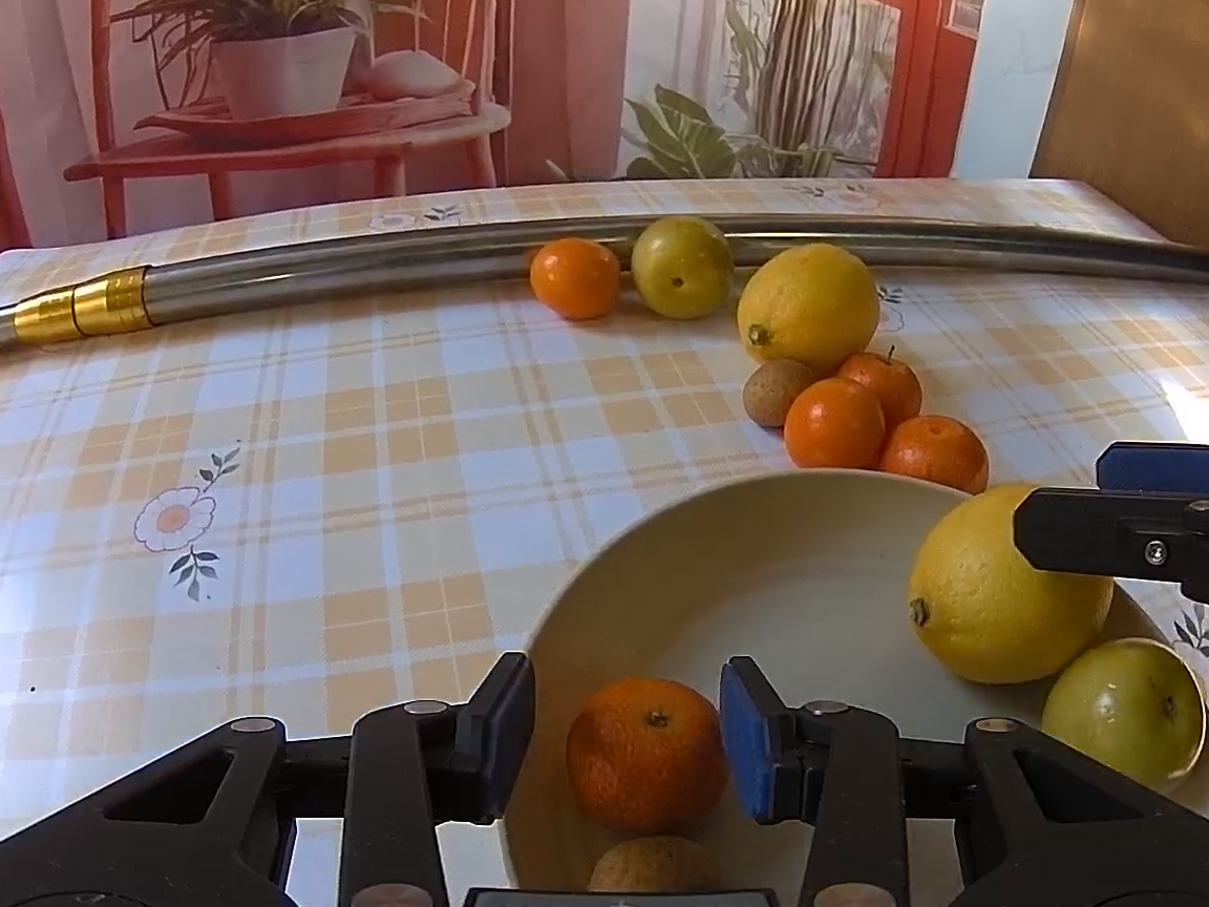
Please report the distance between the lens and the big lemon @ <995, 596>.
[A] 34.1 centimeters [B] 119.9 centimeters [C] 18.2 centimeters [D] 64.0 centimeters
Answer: [C]
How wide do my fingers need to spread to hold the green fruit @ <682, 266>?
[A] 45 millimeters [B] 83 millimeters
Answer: [A]
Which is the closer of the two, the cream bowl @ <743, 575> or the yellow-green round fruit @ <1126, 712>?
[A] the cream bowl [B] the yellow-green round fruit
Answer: [B]
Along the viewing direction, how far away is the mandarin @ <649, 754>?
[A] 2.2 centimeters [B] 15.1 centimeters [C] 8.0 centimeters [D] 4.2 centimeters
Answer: [B]
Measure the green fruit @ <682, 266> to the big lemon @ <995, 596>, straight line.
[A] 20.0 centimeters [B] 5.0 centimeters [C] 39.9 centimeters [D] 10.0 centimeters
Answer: [A]
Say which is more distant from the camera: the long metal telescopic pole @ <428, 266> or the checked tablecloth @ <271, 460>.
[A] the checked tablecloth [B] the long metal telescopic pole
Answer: [B]
